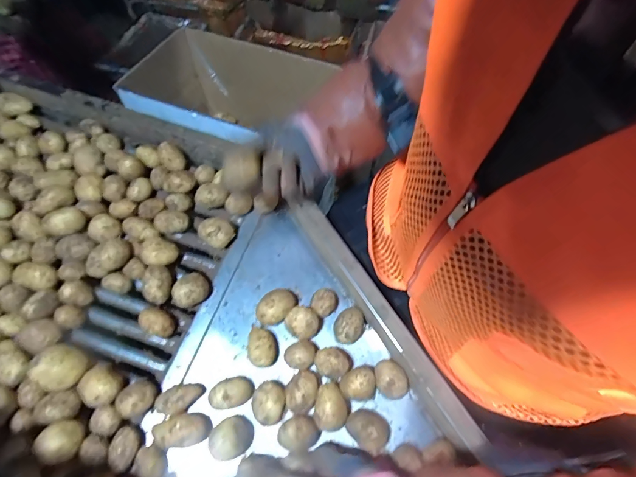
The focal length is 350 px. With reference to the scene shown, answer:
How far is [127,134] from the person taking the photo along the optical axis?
62.1 centimetres

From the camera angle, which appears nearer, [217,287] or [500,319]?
[500,319]

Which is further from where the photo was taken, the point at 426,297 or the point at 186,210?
the point at 186,210

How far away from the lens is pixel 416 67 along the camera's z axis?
0.395 metres

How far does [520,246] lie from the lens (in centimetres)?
20.1

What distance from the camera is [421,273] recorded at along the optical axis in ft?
1.105

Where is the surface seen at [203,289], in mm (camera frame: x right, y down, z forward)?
(-162, 73, 493)

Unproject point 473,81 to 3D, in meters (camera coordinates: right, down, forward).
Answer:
(0.091, -0.092, 0.203)

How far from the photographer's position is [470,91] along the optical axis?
20.6cm

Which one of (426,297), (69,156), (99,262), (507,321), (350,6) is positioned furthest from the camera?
(350,6)

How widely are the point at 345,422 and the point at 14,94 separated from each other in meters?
0.764

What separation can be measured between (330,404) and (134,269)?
1.092ft

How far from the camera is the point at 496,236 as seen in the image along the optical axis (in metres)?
0.215

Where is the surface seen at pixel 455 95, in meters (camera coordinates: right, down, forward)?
(0.087, -0.090, 0.218)

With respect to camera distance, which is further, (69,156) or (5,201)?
(69,156)

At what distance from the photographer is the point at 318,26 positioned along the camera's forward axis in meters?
1.558

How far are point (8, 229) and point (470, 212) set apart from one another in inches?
24.32

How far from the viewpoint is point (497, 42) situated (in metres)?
0.183

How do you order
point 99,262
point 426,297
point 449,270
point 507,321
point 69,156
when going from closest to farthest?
point 507,321 < point 449,270 < point 426,297 < point 99,262 < point 69,156

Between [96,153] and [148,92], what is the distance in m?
0.282

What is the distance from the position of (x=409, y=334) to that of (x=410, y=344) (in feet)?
0.040

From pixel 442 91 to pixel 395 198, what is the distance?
0.906ft

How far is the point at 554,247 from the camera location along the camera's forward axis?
0.179 m
